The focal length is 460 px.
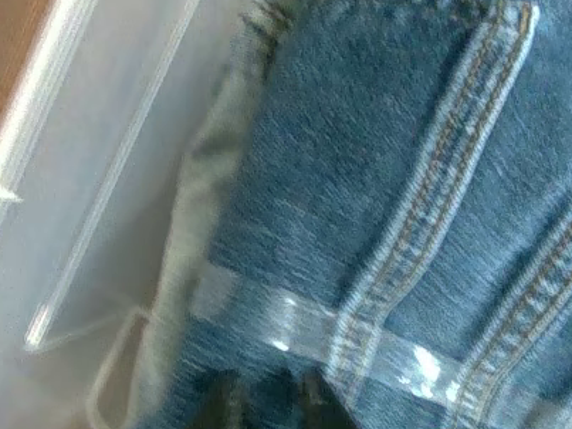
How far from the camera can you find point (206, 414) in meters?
0.071

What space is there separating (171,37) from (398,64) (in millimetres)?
67

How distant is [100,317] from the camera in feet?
0.631

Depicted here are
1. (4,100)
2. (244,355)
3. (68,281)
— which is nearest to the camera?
(244,355)

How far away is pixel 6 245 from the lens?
4.50 inches

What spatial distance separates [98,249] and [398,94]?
11.0cm

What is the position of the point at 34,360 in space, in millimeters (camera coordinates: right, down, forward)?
(-87, 50, 154)

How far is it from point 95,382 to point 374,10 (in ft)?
0.736

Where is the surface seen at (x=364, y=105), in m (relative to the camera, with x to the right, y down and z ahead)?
(0.019, -0.026, 0.114)

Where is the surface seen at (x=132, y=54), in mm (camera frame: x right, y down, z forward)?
(-41, -43, 124)

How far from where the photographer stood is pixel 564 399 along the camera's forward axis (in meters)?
0.138

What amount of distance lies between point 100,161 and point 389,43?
86mm

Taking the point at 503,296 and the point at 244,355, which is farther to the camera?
the point at 503,296

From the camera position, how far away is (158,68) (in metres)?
0.138

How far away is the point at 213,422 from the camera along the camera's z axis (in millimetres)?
68

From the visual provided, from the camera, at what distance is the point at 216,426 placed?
68 millimetres

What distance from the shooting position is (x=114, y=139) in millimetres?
134

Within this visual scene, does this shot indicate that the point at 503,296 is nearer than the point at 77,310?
Yes

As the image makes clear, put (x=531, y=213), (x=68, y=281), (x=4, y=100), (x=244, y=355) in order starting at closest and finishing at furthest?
(x=244, y=355) < (x=531, y=213) < (x=68, y=281) < (x=4, y=100)

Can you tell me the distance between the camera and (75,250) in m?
0.144

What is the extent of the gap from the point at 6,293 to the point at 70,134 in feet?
0.156

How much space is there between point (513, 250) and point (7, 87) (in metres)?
0.250

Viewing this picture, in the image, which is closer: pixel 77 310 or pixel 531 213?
pixel 531 213
